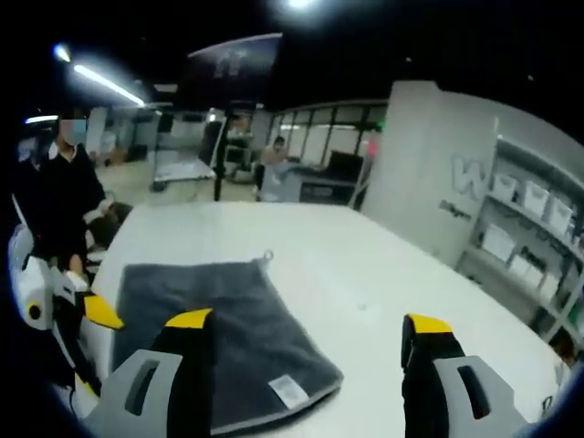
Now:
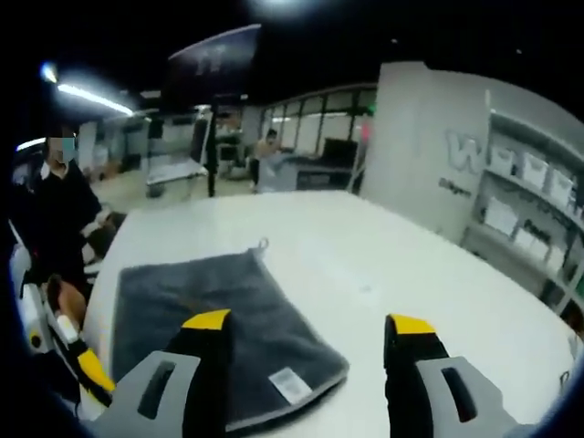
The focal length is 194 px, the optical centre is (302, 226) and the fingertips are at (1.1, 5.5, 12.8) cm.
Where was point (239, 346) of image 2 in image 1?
[238, 352]
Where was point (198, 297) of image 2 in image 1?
[204, 303]
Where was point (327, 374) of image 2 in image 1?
[322, 383]
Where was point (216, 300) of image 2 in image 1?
[221, 307]
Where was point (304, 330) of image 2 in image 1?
[304, 342]
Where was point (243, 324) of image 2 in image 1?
[246, 333]
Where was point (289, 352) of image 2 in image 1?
[289, 361]
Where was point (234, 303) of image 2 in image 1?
[239, 312]
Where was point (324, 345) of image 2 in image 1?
[321, 357]
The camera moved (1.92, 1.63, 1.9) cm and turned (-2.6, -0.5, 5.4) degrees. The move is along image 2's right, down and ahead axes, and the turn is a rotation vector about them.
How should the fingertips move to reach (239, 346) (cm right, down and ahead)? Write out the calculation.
Same point in image 1: (238, 352)
Lens distortion: too large to triangulate
Estimated depth ≈ 22.2 cm
Right of the camera ≈ -8.8 cm
Down from the camera ≈ 16.6 cm
Offset = (right, down, depth) - fingertips = (-8.8, 16.6, 22.2) - (1.1, 5.5, 12.8) = (-9.9, 11.1, 9.4) cm
Is that point where the fingertips would close? no
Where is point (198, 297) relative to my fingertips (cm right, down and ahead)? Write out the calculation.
Same point in image 1: (204, 303)
Lens distortion: too large to triangulate
Estimated depth ≈ 28.9 cm
Right of the camera ≈ -18.4 cm
Down from the camera ≈ 12.5 cm
Offset = (right, down, depth) - fingertips = (-18.4, 12.5, 28.9) - (1.1, 5.5, 12.8) = (-19.5, 7.0, 16.1) cm
Is that point where the fingertips would close? no
